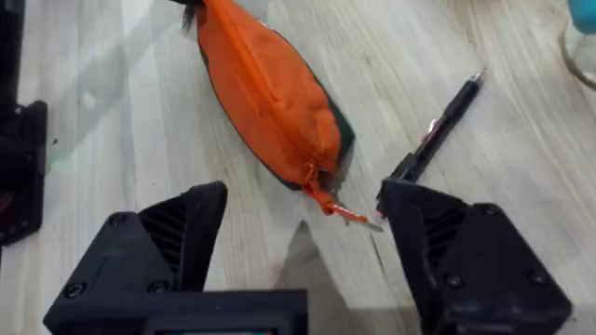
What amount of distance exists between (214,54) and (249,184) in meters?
0.124

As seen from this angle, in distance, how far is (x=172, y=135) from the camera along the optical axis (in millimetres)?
385

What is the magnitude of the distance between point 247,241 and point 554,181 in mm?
243

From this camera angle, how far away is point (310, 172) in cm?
25.9

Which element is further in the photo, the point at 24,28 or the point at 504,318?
the point at 24,28

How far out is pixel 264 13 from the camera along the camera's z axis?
15.41 inches

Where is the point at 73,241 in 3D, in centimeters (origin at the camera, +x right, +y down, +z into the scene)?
(-26.4, 9.1, 39.2)

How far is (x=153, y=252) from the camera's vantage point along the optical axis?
0.123m

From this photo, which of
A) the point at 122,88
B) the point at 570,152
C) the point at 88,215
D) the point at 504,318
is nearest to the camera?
the point at 504,318

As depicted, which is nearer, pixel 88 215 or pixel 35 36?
pixel 88 215

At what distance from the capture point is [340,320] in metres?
0.259

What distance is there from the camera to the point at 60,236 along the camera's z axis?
0.403 m

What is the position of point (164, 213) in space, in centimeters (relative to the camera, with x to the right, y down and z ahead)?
(-6.1, 2.3, 15.1)

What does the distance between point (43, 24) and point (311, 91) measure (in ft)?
1.882

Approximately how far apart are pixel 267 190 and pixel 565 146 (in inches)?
9.22

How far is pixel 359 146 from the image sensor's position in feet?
0.974

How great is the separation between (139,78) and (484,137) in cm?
40.3

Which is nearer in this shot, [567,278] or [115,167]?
[567,278]

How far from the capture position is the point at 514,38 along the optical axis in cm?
27.6

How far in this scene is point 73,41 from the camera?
0.527 metres

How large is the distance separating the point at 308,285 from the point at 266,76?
0.168 meters

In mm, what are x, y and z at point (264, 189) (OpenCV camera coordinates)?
(-35, 25, 319)

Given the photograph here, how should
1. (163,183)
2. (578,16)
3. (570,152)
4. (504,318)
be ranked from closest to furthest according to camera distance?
(504,318) → (578,16) → (570,152) → (163,183)
